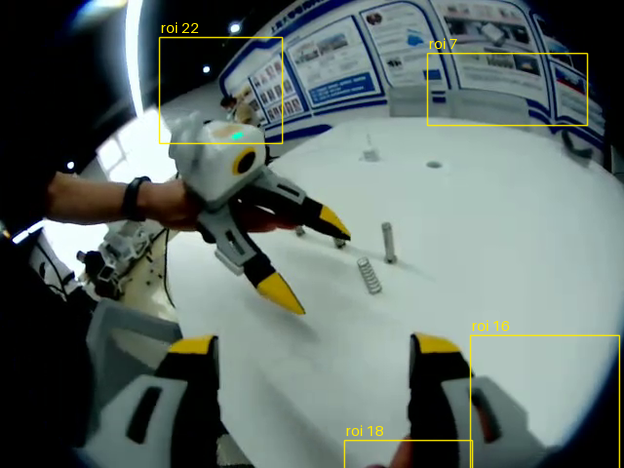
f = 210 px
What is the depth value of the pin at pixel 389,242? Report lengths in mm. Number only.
226
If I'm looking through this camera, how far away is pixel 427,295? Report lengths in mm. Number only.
195
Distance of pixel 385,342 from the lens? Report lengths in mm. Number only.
175
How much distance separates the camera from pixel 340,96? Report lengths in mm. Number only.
2047
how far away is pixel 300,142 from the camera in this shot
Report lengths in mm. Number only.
3143
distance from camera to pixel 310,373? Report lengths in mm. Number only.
175
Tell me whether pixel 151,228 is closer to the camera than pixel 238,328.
Nope
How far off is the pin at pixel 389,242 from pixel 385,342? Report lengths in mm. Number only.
111
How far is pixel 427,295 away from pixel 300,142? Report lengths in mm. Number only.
3431
